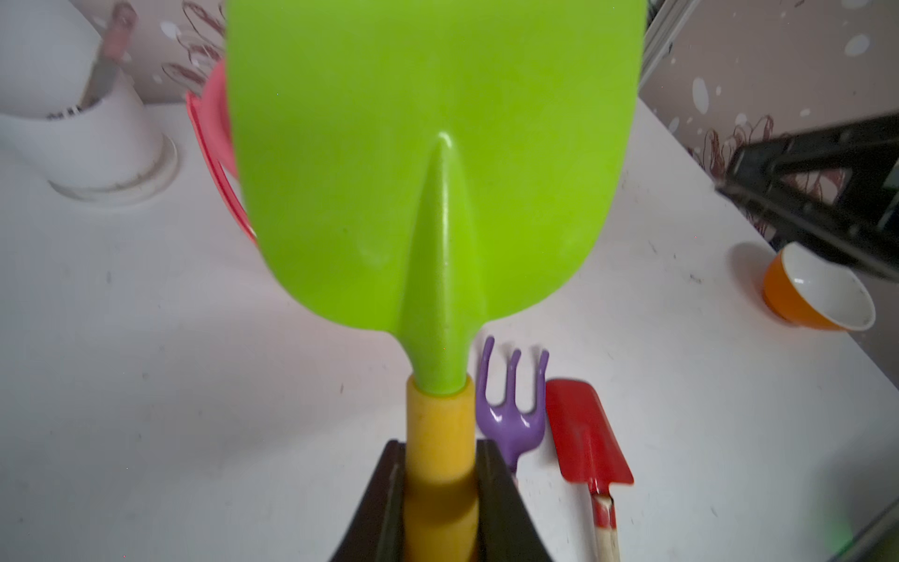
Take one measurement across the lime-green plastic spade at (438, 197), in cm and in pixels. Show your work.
Actual size ≈ 6.6 cm
Opposite edges: (245, 197), (612, 197)
Size in pixels = 612 − 245 = 367 px
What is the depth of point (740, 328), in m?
0.418
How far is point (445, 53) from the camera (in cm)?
4.7
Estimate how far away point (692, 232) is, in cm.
49.2
